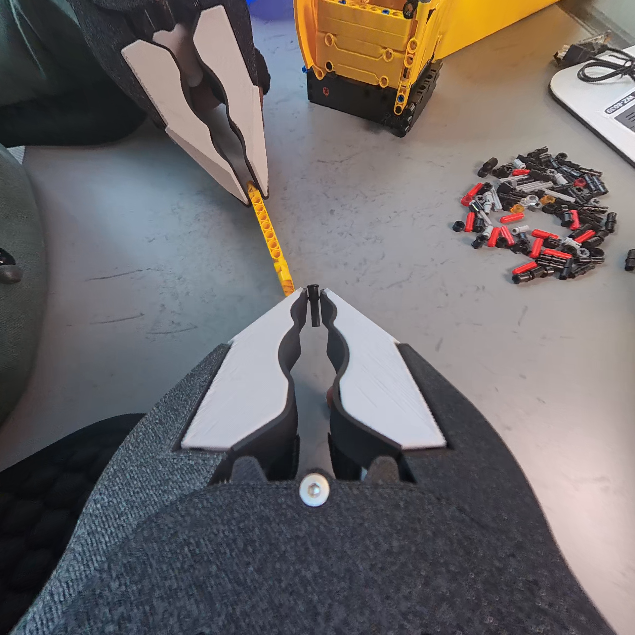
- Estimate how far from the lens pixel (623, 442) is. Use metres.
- 0.145 metres
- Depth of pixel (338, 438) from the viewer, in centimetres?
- 7.8 centimetres
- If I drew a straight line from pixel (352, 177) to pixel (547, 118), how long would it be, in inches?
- 7.3 inches
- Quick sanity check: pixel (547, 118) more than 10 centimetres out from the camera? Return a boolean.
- true
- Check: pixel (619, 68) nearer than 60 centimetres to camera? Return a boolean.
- true
